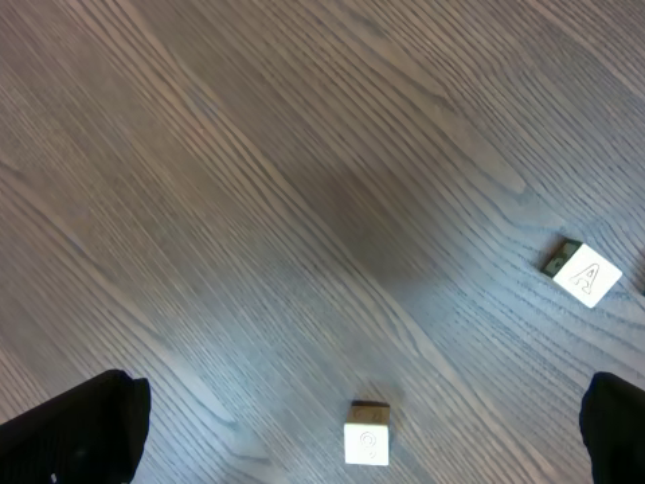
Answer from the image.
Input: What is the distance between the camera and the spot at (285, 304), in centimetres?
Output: Roughly 33.7 cm.
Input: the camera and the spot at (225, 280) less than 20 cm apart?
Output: no
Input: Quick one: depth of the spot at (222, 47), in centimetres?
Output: 33.1 cm, roughly.
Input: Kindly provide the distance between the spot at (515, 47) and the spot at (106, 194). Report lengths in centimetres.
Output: Close to 32.7 cm.
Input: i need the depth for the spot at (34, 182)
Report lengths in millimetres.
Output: The camera is 374 mm from the spot at (34, 182).
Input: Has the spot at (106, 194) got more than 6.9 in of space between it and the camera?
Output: yes
